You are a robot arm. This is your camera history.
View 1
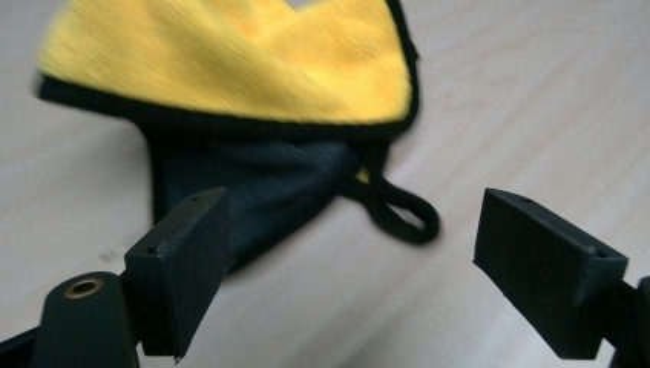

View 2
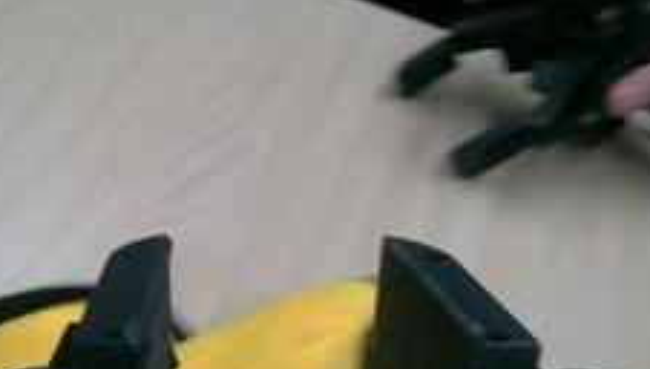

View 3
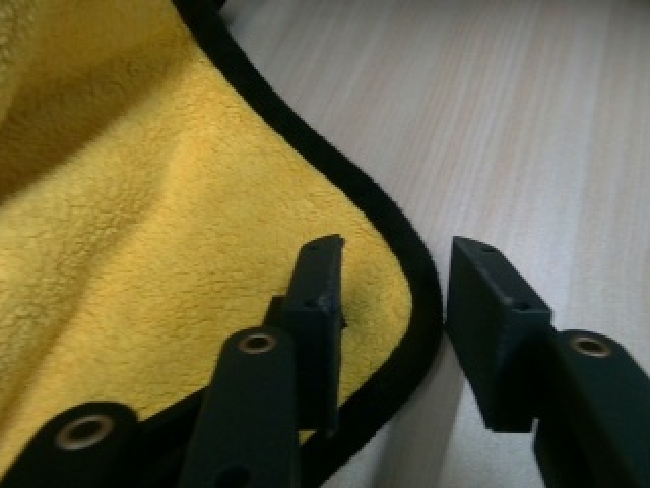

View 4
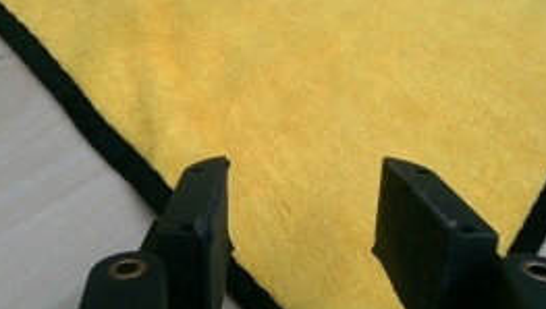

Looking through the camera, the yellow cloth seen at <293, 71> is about 22cm away.
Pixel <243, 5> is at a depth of 25cm.
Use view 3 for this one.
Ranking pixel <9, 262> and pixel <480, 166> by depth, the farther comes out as pixel <480, 166>.
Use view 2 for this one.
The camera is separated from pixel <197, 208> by 30cm.
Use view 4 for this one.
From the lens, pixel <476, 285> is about 7cm away.
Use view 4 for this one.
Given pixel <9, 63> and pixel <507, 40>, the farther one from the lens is pixel <507, 40>.
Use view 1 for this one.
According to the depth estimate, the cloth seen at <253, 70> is 15cm from the camera.
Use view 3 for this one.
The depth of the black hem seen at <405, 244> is 12cm.
